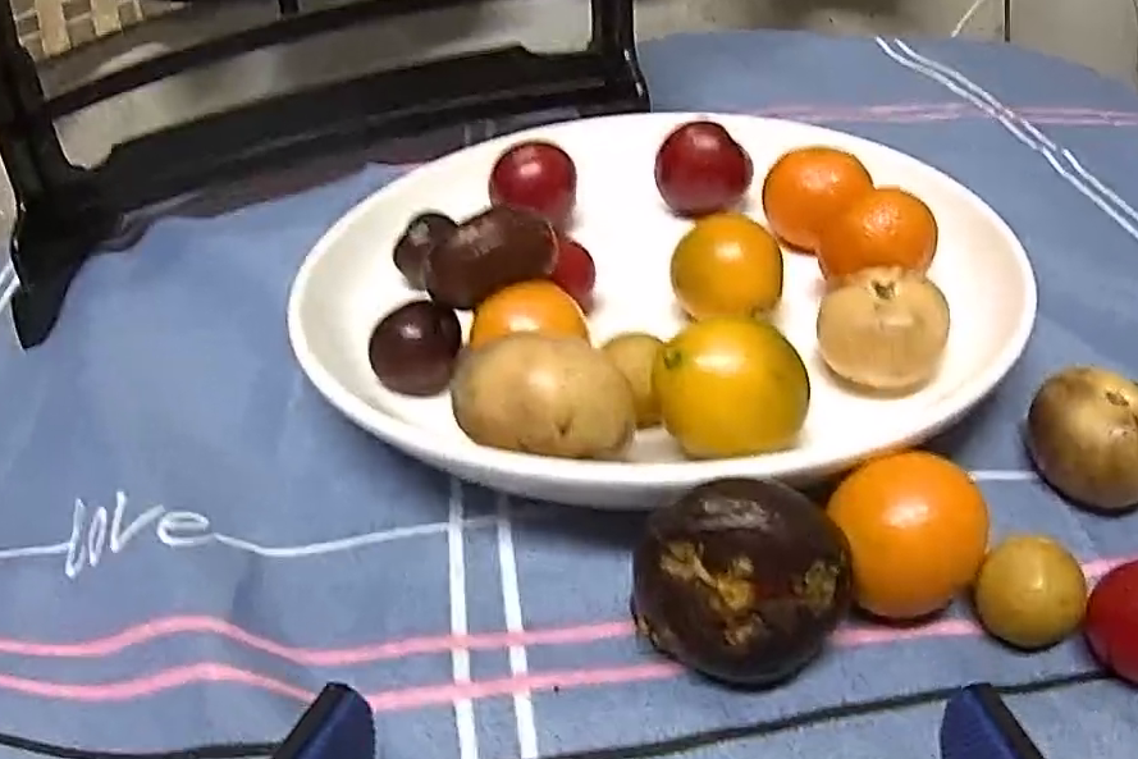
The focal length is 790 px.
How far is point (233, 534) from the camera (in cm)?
20.5
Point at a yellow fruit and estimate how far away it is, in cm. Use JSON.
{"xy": [731, 385], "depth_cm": 19.1}
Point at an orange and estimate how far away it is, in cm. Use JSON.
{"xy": [906, 536], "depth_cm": 16.4}
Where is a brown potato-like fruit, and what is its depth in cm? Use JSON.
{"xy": [540, 397], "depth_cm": 17.5}
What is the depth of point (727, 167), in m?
0.307
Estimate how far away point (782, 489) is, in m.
0.163
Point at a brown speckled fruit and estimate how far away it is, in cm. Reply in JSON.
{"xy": [1096, 439], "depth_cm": 19.3}
